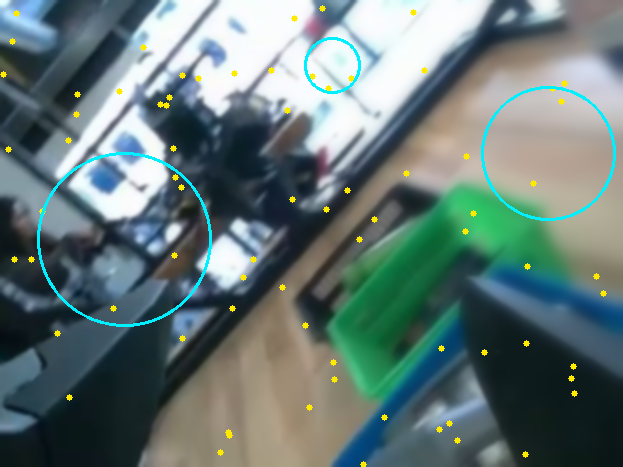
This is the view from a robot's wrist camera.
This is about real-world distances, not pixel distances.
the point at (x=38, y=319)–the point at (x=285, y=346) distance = 34.2 cm.
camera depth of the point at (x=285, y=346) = 60.2 cm.
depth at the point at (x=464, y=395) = 24.2 cm.
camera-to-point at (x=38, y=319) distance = 68.7 cm.
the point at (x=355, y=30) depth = 316.3 cm.
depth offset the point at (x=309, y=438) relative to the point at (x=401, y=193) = -6.8 cm.
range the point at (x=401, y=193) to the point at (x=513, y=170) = 9.9 cm.
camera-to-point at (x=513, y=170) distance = 47.8 cm.
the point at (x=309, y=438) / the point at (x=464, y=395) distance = 23.3 cm.
